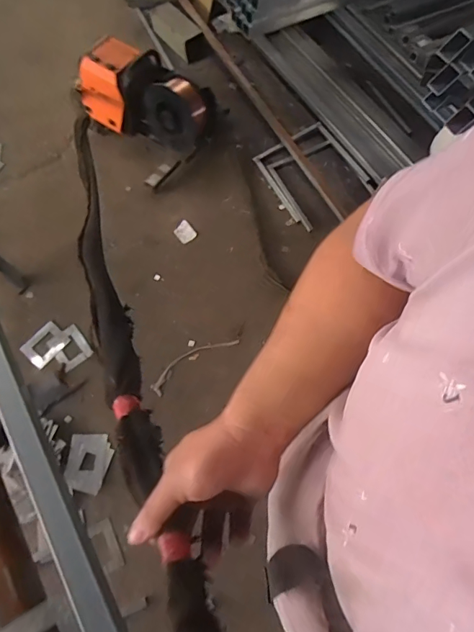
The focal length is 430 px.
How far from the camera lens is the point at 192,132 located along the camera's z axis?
164.6cm

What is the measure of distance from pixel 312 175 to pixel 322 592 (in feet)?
5.34

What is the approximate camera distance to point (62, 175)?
1.79 meters

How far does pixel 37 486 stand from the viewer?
1.964 feet

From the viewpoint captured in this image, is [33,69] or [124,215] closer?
[124,215]

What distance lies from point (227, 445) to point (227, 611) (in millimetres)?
1045

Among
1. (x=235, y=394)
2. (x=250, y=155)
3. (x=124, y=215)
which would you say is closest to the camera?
(x=235, y=394)

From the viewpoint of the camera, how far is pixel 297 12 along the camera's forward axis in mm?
1073

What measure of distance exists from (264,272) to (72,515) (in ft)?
3.79

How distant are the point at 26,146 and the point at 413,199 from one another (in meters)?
2.00

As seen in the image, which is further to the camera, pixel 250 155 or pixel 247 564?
pixel 250 155

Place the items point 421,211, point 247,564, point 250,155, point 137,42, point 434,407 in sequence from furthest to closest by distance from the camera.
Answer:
point 137,42, point 250,155, point 247,564, point 421,211, point 434,407

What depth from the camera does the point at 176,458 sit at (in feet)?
1.21

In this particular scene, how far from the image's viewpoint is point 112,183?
171.8 centimetres

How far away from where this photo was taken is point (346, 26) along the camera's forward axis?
2.00 metres

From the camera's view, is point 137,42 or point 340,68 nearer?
point 340,68

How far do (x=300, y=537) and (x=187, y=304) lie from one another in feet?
4.07

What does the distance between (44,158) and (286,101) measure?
1.10m

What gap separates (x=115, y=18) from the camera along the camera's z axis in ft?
7.21

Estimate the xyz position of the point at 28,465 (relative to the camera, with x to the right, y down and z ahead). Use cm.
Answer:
(-29.8, 21.4, 61.0)

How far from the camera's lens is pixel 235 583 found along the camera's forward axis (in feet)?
3.86

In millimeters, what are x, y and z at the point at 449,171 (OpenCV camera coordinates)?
(135, -92, 270)

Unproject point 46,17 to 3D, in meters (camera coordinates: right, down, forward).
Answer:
(-0.997, -1.563, 2.233)
